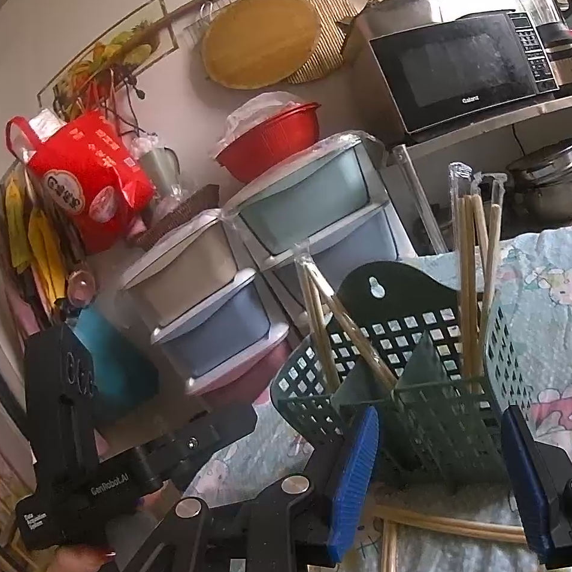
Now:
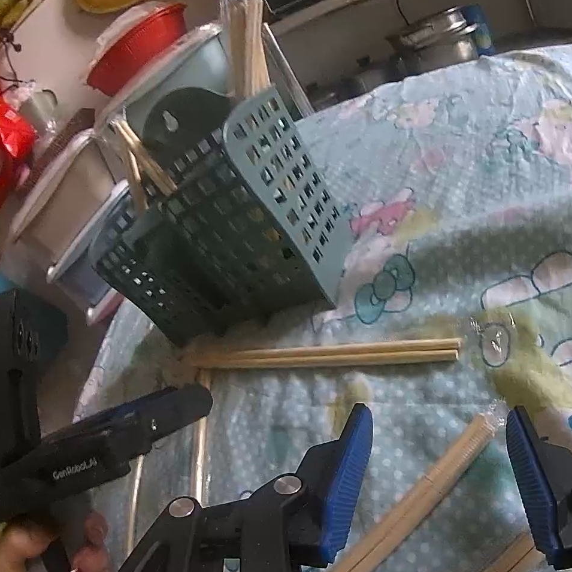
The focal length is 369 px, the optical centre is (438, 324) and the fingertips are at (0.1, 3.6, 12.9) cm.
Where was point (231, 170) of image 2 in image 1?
[484, 392]
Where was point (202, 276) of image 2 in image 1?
[405, 446]
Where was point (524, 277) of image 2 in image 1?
out of view
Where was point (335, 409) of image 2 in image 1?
out of view
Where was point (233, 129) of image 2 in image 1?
[488, 352]
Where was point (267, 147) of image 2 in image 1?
[502, 362]
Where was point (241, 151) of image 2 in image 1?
[492, 375]
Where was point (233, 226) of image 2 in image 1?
[462, 424]
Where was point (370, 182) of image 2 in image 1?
[541, 365]
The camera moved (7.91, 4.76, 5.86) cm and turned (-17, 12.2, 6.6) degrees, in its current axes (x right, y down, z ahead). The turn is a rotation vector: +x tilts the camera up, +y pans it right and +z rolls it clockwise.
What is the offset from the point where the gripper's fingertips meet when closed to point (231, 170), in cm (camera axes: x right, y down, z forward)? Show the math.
Match in image 1: (484, 392)
Lens distortion: too large to triangulate
Depth by eye: about 13.9 cm
Right of the camera: about -9.5 cm
Down from the camera: about -7.1 cm
From the fingertips = (right, down, depth) - fingertips = (-9.5, -7.1, 13.9) - (0.1, 3.6, 12.9) = (-9.6, -10.7, 1.0) cm
Between the fingers? no
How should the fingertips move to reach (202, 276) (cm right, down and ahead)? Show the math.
Match in image 1: (405, 446)
Lens distortion: too large to triangulate
Depth by eye: about 20.2 cm
Right of the camera: about -15.3 cm
Down from the camera: about -3.1 cm
From the fingertips = (right, down, depth) - fingertips = (-15.3, -3.1, 20.2) - (0.1, 3.6, 12.9) = (-15.4, -6.7, 7.3) cm
Between the fingers? no
